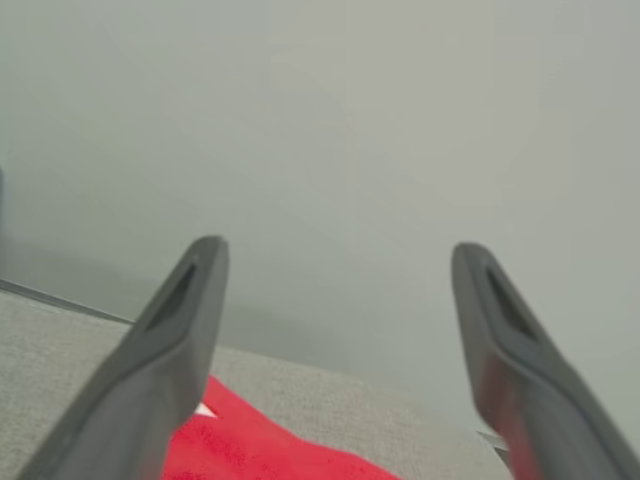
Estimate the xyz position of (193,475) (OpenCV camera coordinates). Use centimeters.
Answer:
(-4.8, 8.9, 22.0)

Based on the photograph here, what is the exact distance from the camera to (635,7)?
1.360 ft

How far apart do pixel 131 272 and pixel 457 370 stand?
394 mm

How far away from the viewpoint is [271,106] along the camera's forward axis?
47.6 centimetres

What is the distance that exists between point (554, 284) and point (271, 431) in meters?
0.435

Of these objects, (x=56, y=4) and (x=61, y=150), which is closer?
(x=56, y=4)

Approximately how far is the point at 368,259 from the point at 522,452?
50.9 cm

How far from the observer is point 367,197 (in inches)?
20.95

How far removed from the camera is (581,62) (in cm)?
44.3

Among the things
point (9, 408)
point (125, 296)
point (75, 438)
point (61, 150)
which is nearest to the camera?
point (75, 438)

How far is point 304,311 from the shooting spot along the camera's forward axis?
0.633 metres

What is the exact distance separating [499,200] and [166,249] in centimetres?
33.0

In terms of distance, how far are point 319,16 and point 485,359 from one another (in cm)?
39.2

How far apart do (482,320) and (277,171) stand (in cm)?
44.1

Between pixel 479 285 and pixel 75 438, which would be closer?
pixel 75 438

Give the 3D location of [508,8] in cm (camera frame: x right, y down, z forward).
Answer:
(14.1, -17.4, 41.9)

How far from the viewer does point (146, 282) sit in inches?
24.07

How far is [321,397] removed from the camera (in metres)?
0.323

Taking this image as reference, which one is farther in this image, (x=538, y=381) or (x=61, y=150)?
(x=61, y=150)

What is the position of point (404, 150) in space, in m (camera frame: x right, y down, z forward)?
(0.074, -0.080, 0.499)

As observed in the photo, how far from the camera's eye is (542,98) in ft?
1.522

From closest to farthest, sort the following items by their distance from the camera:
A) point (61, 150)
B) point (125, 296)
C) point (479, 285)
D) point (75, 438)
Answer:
point (75, 438), point (479, 285), point (61, 150), point (125, 296)

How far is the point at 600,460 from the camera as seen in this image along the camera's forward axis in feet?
0.216
